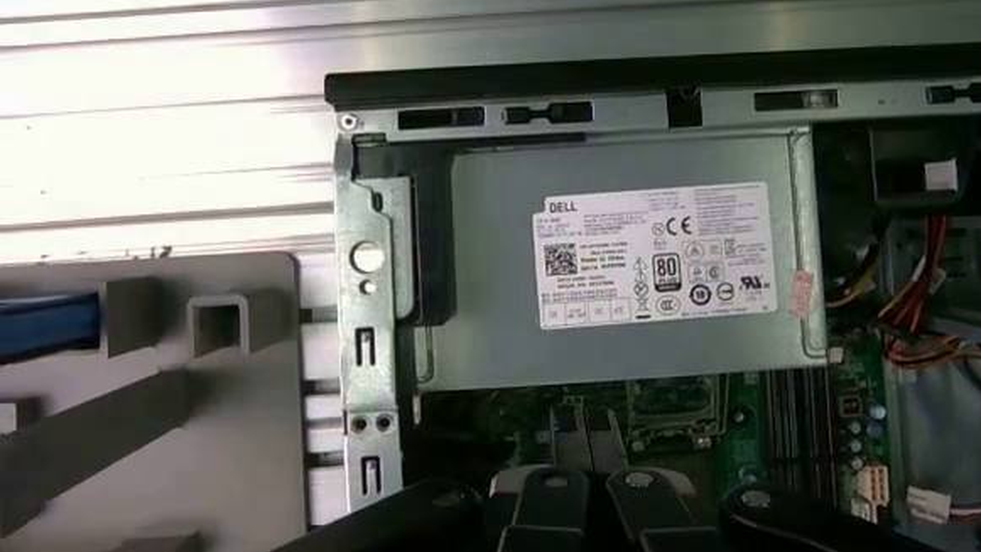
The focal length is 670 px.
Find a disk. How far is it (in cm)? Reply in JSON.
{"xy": [41, 326], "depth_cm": 29.0}
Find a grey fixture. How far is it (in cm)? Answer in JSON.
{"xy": [254, 478], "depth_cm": 35.8}
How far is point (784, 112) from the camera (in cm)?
21.1
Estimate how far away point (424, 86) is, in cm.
20.6
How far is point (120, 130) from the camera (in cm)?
37.4
